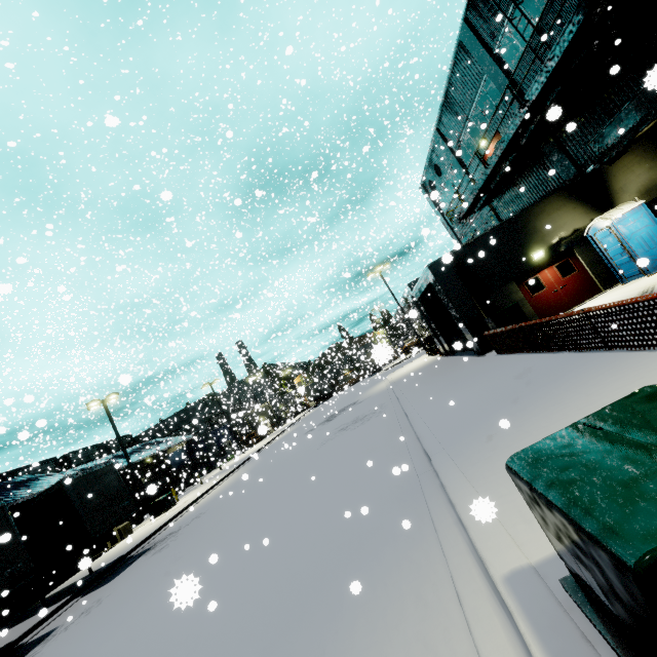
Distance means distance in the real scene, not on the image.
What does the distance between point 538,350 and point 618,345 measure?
342 cm

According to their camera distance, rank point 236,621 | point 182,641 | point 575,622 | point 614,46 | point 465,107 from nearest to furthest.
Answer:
point 575,622
point 236,621
point 182,641
point 614,46
point 465,107

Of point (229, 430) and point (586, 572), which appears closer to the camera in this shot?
point (586, 572)

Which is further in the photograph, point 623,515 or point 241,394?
point 241,394

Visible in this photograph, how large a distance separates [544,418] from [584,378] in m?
1.53

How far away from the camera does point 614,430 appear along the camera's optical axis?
7.18 feet

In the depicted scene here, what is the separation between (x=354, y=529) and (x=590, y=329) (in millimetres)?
6558

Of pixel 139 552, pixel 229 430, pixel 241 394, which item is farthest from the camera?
pixel 241 394

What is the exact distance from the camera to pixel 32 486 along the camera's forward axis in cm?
2286

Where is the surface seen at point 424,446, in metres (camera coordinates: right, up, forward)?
(2.18, -2.67, 7.45)

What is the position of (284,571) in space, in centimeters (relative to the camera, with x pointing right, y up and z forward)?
(-80, -443, 600)

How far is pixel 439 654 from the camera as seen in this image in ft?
9.53

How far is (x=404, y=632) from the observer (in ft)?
10.9

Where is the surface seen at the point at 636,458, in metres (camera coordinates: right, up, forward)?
(1.71, -0.72, 1.82)

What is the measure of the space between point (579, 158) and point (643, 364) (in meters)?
14.1

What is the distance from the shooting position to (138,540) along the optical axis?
18.1m

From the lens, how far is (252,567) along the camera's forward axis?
22.9ft

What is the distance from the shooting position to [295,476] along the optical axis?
43.6 feet

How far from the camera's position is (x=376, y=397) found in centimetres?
2439

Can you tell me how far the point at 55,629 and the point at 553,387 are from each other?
1645 cm

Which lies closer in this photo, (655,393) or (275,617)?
(655,393)

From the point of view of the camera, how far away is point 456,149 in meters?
23.8

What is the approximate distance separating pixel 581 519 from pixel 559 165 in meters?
19.5
